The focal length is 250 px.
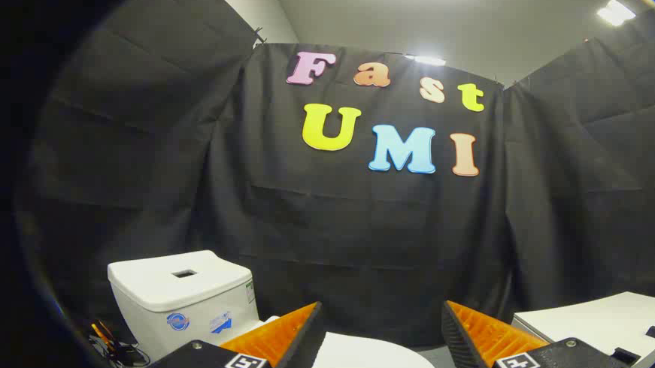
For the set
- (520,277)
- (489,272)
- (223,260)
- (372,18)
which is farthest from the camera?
(372,18)

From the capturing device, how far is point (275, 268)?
3.536 feet

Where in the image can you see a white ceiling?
(504, 13)

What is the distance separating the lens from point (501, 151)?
1.14 metres

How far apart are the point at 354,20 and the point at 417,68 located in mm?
1638

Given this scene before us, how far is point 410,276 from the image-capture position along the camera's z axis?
1053 mm

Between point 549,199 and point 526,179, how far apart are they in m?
0.19

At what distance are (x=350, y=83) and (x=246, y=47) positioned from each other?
813 mm

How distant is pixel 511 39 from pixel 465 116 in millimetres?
1649

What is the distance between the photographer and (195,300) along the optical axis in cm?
35.3

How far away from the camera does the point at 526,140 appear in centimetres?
102.7

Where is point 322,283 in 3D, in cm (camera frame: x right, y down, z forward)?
(-4.5, 52.1, 105.9)

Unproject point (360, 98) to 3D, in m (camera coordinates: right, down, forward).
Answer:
(0.171, -0.584, 1.383)

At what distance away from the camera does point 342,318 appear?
3.283 ft

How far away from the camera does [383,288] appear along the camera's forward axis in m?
1.04

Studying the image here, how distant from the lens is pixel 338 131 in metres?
1.32

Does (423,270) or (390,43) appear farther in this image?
(390,43)

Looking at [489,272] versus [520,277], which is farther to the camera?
[489,272]
